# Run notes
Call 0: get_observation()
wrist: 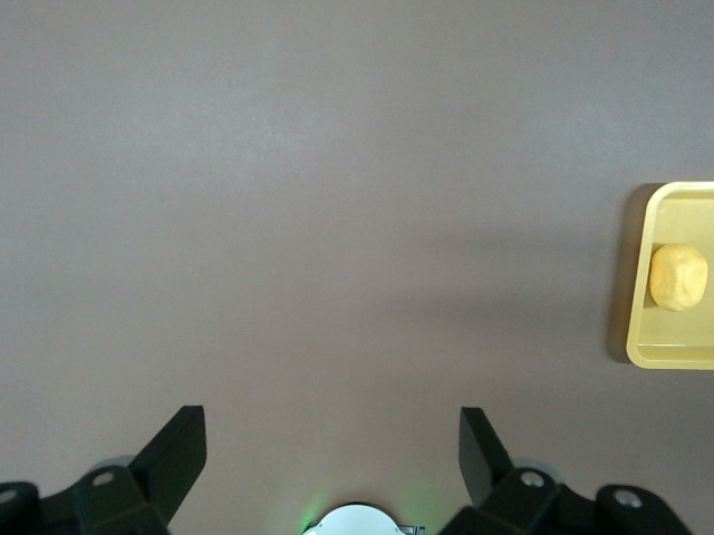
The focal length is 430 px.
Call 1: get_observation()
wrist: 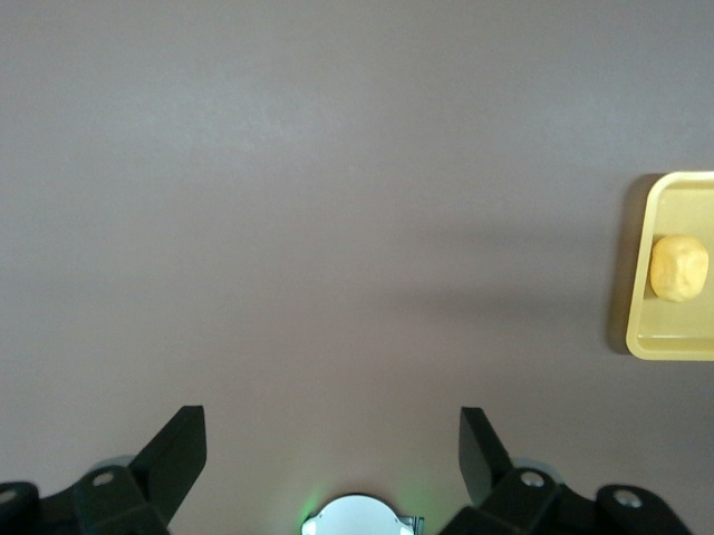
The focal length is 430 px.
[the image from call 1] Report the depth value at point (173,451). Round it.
0.13 meters.
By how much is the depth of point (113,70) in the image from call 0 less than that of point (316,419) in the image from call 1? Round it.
0.10 meters.
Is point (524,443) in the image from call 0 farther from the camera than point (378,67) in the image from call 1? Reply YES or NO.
YES.
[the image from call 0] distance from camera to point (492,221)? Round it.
0.60 meters.
